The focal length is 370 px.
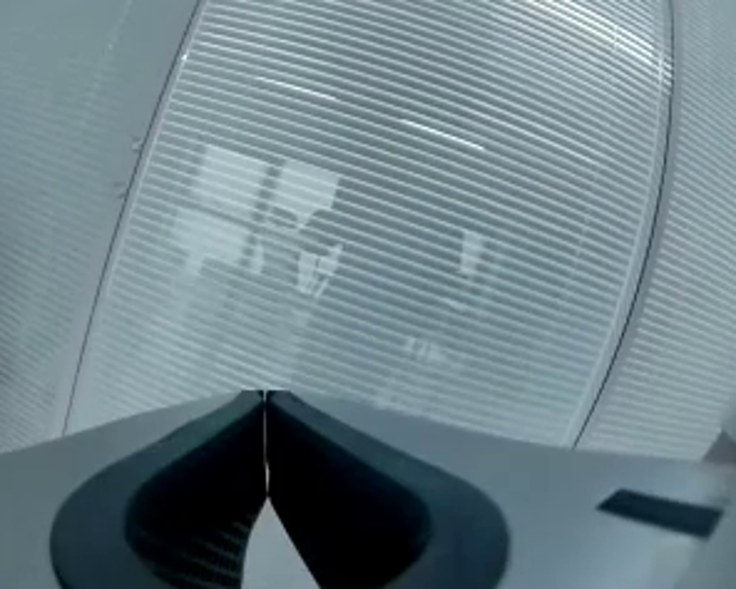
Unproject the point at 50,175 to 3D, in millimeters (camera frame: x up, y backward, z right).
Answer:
(241, -597, -686)

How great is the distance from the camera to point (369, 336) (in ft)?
2.47

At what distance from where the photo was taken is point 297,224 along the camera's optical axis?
0.70 meters

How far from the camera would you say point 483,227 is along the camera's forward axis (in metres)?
0.75

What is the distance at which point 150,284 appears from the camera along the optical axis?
67.7 centimetres

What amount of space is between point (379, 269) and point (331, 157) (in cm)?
23.3

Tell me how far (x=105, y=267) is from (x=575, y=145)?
3.383ft

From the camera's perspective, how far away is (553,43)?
71.2 cm

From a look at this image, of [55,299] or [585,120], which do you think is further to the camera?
[585,120]

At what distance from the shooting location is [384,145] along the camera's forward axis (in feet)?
2.28

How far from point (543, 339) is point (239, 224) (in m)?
0.66

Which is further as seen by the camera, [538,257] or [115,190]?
[538,257]

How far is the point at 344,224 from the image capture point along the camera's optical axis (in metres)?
0.71

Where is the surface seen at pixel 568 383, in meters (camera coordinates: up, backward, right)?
(-0.202, -0.840, 0.439)

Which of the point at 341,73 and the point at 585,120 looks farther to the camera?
the point at 585,120

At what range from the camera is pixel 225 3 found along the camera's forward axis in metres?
0.59

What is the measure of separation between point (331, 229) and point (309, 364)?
26.7 cm

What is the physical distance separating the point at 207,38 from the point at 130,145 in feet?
0.93

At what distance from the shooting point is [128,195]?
635mm

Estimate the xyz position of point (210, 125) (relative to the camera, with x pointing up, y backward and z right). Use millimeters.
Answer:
(331, -637, -301)

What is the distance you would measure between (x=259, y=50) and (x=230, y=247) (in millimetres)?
410
